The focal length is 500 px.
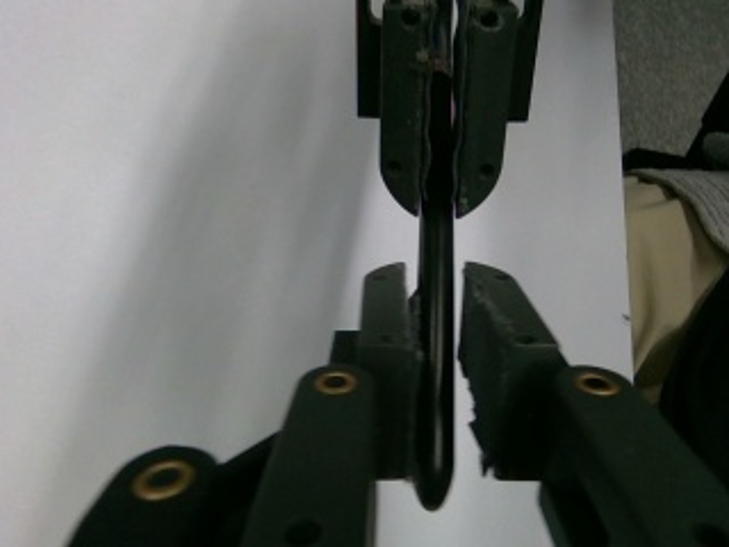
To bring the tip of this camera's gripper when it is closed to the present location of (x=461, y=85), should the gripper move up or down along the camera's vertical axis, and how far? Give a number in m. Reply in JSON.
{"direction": "up", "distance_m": 0.045}

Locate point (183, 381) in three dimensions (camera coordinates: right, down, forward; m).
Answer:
(-0.065, 0.039, 0.182)

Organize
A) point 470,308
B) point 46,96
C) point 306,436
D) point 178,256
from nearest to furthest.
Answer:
1. point 306,436
2. point 470,308
3. point 178,256
4. point 46,96

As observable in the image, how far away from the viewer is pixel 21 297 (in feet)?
0.64

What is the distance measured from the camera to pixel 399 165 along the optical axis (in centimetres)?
8.9

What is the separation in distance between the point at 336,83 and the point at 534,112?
0.09m

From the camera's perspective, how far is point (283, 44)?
23.8 cm

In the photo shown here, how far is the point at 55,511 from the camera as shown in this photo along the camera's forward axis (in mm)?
168

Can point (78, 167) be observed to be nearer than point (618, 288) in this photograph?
No

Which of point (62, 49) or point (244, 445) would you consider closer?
point (244, 445)

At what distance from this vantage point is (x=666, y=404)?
0.27m

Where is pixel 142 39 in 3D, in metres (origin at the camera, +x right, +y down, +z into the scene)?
(-0.106, -0.112, 0.241)

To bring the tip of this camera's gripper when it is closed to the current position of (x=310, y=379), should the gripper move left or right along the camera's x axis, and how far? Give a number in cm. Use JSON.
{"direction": "left", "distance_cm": 2.4}

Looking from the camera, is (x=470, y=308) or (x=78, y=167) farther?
(x=78, y=167)

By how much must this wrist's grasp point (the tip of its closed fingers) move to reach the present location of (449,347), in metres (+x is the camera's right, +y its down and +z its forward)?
(0.000, 0.006, -0.019)

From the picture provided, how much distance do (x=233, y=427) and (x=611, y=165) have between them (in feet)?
0.61

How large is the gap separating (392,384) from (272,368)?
11.3 centimetres

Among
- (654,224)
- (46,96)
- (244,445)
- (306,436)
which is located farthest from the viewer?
(654,224)

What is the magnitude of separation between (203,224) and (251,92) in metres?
0.07

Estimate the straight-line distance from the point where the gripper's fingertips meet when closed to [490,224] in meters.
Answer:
0.10

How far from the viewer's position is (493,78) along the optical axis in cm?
9.5

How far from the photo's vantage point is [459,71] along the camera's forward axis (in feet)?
0.32

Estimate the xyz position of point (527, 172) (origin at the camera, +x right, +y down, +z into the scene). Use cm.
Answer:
(7.0, -4.3, 20.8)

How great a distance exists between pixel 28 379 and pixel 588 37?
280 mm

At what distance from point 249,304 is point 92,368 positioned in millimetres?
60

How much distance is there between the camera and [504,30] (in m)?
0.09

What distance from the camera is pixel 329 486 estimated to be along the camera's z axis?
0.05m
